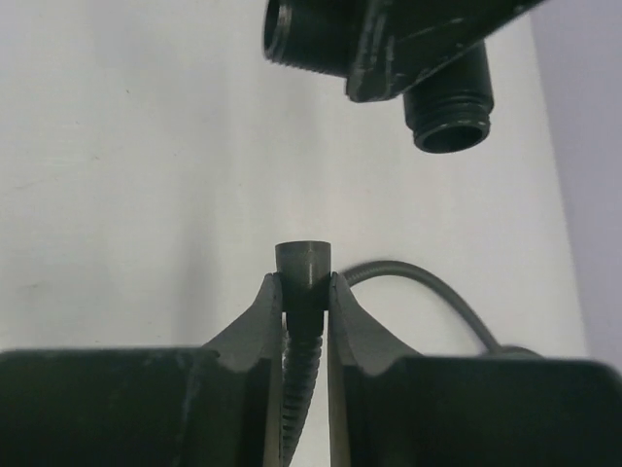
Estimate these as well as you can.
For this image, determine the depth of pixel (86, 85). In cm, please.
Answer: approx. 23.8 cm
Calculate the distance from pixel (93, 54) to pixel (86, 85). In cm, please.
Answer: approx. 2.2 cm
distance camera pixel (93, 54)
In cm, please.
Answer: approx. 24.2 cm
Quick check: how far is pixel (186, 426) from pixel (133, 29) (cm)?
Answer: approx. 29.5 cm
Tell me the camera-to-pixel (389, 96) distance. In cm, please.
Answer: approx. 10.1 cm
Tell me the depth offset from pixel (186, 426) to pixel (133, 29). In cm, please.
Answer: approx. 22.2 cm
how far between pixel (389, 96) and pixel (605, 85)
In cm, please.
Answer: approx. 60.1 cm
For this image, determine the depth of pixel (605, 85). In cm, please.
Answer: approx. 52.4 cm
